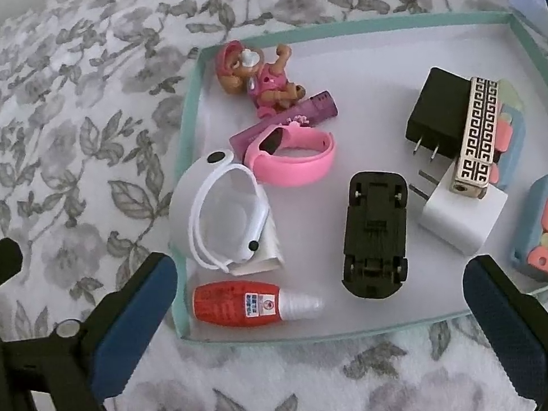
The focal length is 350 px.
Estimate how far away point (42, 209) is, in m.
0.249
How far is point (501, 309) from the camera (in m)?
0.078
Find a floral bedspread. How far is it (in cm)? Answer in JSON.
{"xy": [47, 141], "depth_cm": 29.3}
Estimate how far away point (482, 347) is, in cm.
16.5
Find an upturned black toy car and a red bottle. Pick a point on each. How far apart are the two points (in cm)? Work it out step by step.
Upturned black toy car: pixel (376, 234), depth ≈ 18.5 cm
Red bottle: pixel (249, 302), depth ≈ 17.7 cm
Offset in the image plane ≈ 8.0 cm
Depth offset = 18.5 - 17.7 = 0.8 cm
Distance = √(offset in the image plane² + depth offset²) = √(8.0² + 0.8²) = 8.0 cm
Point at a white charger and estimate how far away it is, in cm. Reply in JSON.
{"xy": [460, 222], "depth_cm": 18.1}
